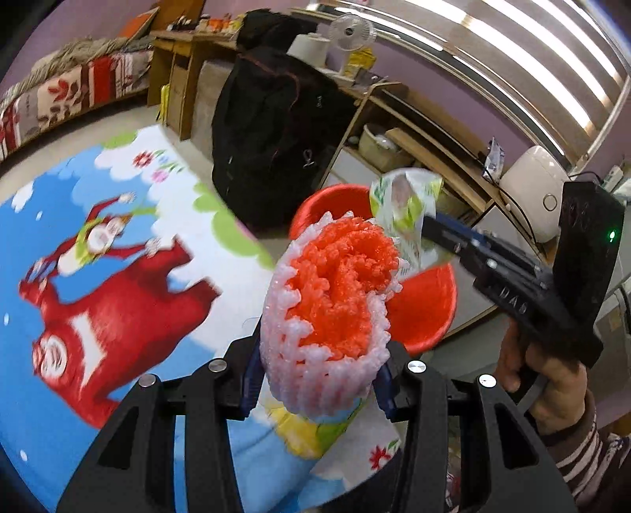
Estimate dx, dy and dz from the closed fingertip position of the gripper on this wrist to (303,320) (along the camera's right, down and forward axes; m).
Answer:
(-0.004, -0.015, -0.050)

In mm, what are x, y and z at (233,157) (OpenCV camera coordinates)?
(-333, -407, 861)

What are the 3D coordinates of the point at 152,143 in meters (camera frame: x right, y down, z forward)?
(-0.295, -0.210, 0.323)

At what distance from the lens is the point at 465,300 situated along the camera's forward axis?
752mm

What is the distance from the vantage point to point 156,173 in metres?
0.290

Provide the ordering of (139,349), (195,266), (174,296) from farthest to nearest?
1. (195,266)
2. (174,296)
3. (139,349)

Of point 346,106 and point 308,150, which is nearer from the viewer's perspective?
point 346,106

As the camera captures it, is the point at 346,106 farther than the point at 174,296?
Yes

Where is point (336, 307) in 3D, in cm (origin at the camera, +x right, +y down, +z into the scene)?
(0.6, 1.6, 8.0)

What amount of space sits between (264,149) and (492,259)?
786 mm

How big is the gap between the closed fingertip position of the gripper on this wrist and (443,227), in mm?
114

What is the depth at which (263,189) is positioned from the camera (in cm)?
86.9

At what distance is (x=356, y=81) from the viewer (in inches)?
28.01

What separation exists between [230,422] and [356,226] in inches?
7.50

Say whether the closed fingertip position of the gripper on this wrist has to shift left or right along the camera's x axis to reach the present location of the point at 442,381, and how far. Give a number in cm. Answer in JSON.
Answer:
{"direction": "right", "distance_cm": 4.1}

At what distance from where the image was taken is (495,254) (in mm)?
129

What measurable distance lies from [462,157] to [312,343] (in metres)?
0.734

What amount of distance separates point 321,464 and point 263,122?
2.823 ft

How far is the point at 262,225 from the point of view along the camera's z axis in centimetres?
101.3

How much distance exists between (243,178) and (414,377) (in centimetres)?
94.2

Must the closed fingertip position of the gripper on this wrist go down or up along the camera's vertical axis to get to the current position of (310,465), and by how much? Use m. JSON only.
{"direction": "down", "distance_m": 0.156}

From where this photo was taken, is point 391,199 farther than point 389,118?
No

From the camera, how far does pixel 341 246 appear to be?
0.317ft

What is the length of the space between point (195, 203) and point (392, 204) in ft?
0.803

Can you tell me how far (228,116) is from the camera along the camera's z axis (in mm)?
759

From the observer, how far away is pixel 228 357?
0.082 metres

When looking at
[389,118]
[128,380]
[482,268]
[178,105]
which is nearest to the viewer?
[482,268]
